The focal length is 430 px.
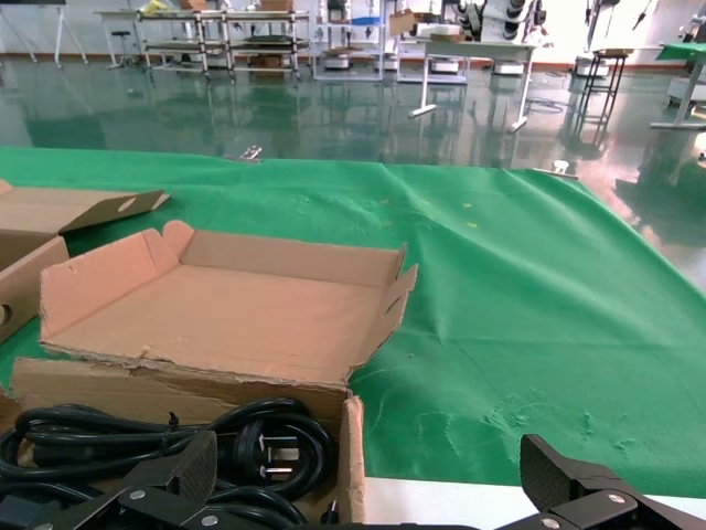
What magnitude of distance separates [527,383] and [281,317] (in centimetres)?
19.5

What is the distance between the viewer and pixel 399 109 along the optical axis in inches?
137.54

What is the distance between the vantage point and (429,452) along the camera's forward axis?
10.61 inches

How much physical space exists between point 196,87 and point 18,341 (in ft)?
14.509

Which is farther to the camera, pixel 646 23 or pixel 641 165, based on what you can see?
pixel 646 23

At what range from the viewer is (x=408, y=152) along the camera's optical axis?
279.4 centimetres

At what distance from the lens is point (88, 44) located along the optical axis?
16.428 ft

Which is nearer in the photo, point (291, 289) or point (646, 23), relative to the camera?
point (291, 289)

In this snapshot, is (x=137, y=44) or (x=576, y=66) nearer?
(x=576, y=66)

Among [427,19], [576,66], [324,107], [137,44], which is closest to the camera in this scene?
[427,19]

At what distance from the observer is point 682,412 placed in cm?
29.1

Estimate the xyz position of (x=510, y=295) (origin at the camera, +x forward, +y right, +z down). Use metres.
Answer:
(0.405, 0.145, 0.026)

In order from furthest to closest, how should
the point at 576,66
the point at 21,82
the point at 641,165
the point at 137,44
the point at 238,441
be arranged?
the point at 137,44 > the point at 21,82 > the point at 576,66 > the point at 641,165 > the point at 238,441

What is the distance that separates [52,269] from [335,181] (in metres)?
0.398

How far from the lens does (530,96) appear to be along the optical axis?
374.5 cm

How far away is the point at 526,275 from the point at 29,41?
6.637 meters

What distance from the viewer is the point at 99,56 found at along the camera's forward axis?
5072mm

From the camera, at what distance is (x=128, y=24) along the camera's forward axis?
15.991 feet

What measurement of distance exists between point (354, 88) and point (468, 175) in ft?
12.072

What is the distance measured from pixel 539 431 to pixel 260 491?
180 mm

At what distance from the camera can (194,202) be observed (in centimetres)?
58.5

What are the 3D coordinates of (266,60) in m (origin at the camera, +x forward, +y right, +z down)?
(4.351, -0.900, -2.095)

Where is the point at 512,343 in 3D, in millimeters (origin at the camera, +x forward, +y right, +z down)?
(350, 127, 62)
